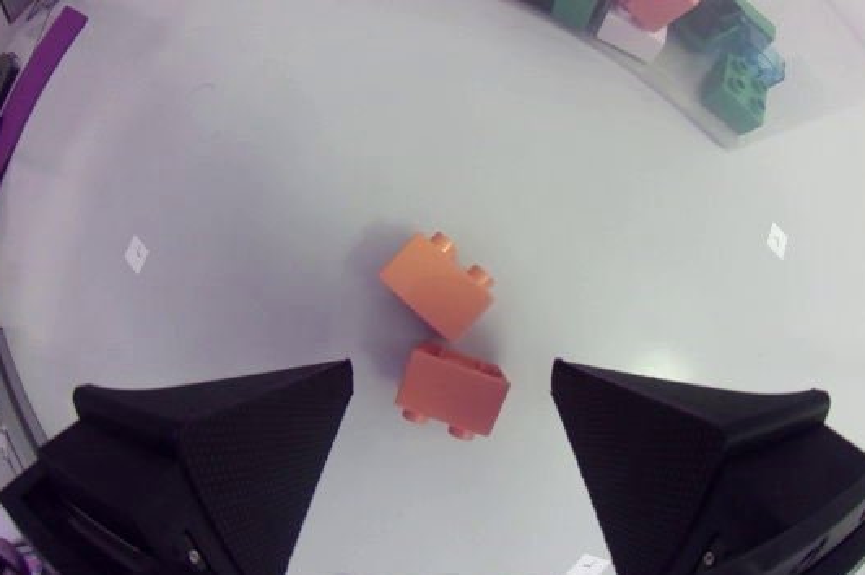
The object referred to as the darker orange brick is roughly 3 cm long.
The depth of the darker orange brick is 11 cm.
